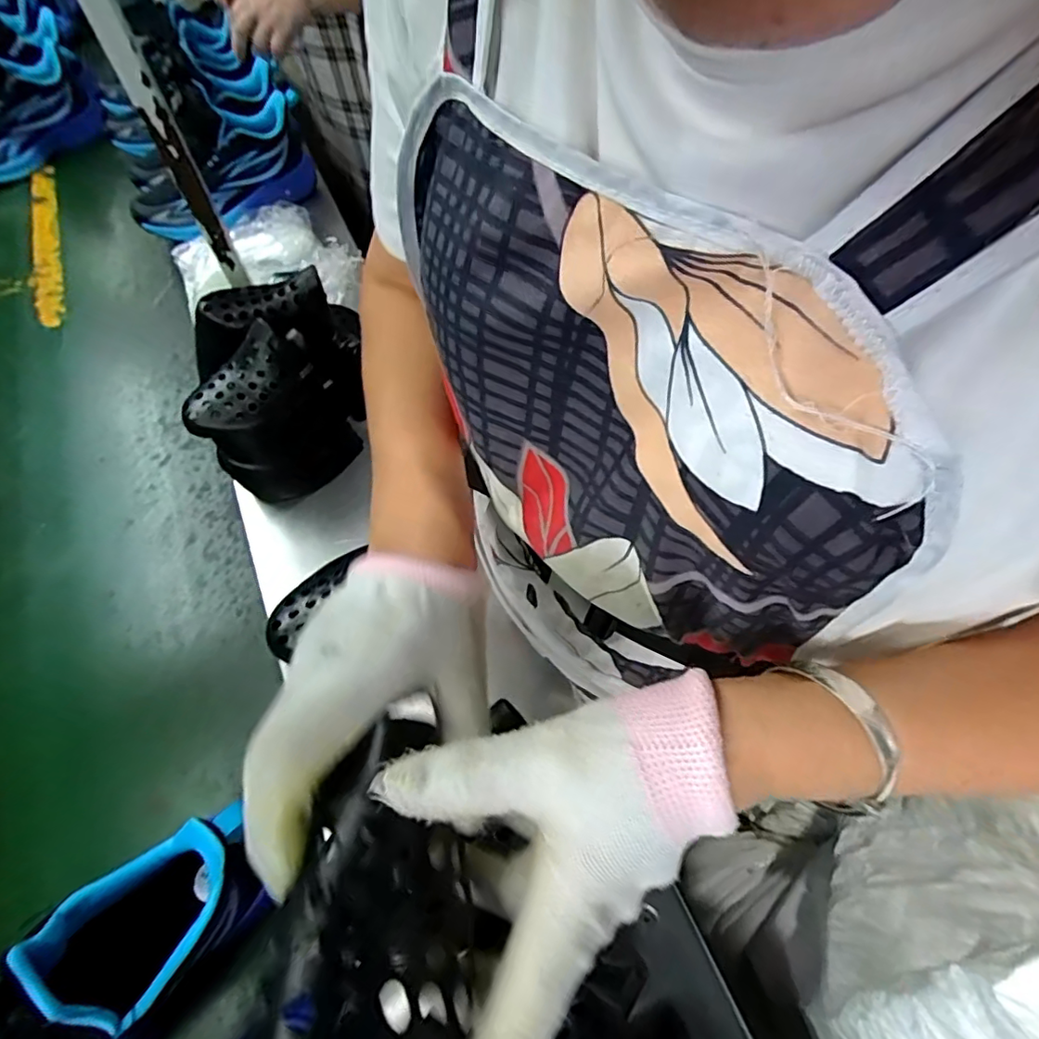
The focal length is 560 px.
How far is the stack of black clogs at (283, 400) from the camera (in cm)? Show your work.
Edges: (289, 274), (289, 504)
Physical size ≈ 23.4 cm
Size in pixels = 504 − 274 = 230 px
Distance = focal length × physical size / size in pixels = 560 × 23.4 / 230 = 57.0 cm
